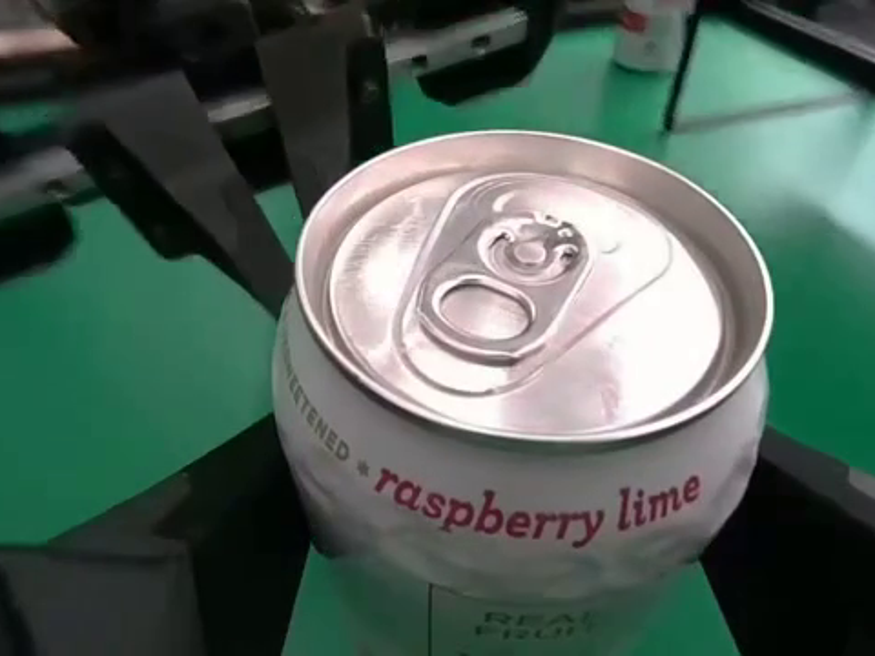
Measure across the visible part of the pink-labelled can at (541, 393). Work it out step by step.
Physical size ≈ 6.0 cm
Endpoints: (276, 393), (766, 393)
Size in the image = 766 - 276 = 490 px
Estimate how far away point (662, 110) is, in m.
0.435
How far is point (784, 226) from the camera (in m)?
0.331
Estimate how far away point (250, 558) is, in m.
0.072
